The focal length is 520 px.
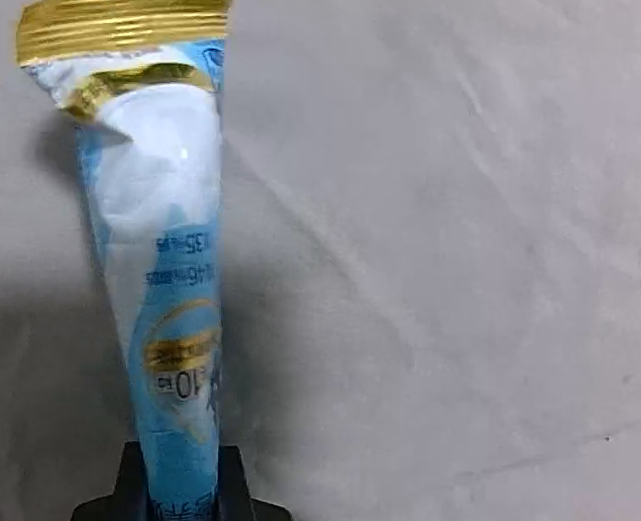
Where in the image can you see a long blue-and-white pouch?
[167, 227]

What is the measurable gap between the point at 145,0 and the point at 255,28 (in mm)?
42

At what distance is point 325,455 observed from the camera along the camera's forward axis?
0.12m

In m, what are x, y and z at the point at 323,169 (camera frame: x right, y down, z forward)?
(0.001, -0.021, 0.119)

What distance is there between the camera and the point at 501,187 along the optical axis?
0.13 m

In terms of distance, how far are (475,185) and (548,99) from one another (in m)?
0.03

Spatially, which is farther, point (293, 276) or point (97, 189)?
point (293, 276)

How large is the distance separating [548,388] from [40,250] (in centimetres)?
13.7

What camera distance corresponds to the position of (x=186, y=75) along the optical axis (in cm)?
7.7

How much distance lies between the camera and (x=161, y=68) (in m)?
0.08

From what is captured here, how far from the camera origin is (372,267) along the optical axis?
123 mm

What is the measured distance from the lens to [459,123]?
123 mm

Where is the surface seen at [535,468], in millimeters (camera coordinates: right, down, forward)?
(66, 57, 135)

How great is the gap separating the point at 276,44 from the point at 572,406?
4.86 inches

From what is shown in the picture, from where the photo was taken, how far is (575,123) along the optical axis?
0.13 metres

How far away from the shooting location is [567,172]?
12.8 cm

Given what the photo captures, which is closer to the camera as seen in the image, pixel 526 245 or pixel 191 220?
pixel 191 220
